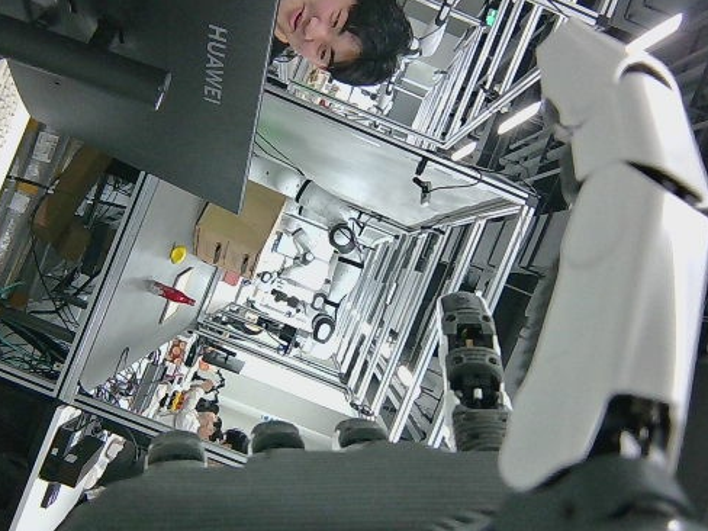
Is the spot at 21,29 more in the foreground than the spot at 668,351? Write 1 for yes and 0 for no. 0
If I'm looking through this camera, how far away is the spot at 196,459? approximately 15.6 cm
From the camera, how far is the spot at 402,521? approximately 9.4 cm
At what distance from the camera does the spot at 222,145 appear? approximately 78.8 cm
